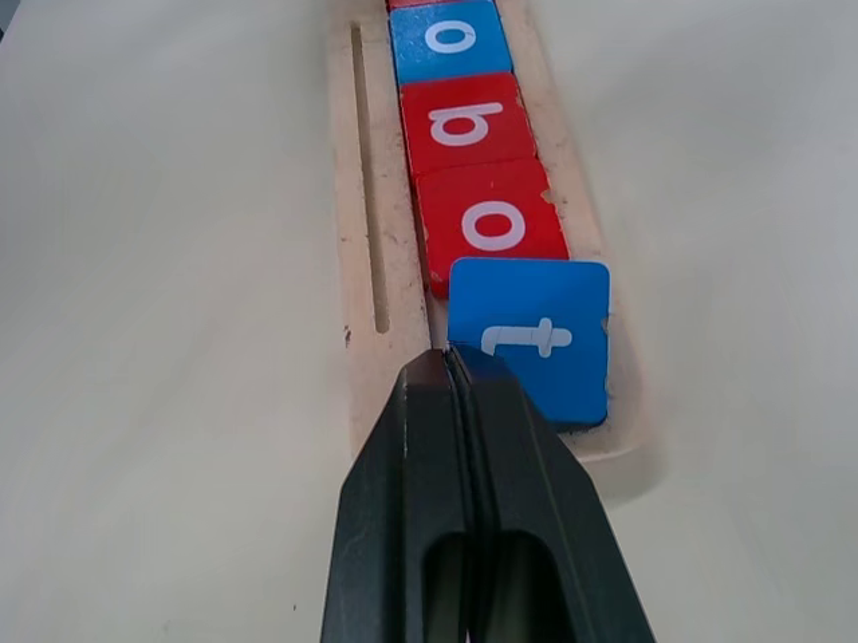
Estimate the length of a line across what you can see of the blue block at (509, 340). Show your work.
True size ≈ 3.0 cm
Endpoints: (449, 339), (607, 343)
Size in the image = √((607 − 449)² + (343 − 339)²) = 158 px
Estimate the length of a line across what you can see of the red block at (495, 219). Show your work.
True size ≈ 3.0 cm
Endpoints: (424, 240), (552, 203)
Size in the image = √((552 − 424)² + (240 − 203)²) = 133 px
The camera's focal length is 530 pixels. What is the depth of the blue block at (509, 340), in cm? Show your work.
Depth = focal length × true size / size in the image = 530 × 3.0 / 158 = 10.1 cm
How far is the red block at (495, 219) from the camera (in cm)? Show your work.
Depth = focal length × true size / size in the image = 530 × 3.0 / 133 = 12.0 cm
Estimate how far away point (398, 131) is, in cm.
14.1
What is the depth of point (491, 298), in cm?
10.2
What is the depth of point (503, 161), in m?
0.124
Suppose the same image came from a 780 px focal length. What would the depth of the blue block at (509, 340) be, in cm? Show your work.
Depth = focal length × true size / size in the image = 780 × 3.0 / 158 = 14.8 cm
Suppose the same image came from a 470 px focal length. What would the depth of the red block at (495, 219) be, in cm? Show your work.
Depth = focal length × true size / size in the image = 470 × 3.0 / 133 = 10.6 cm
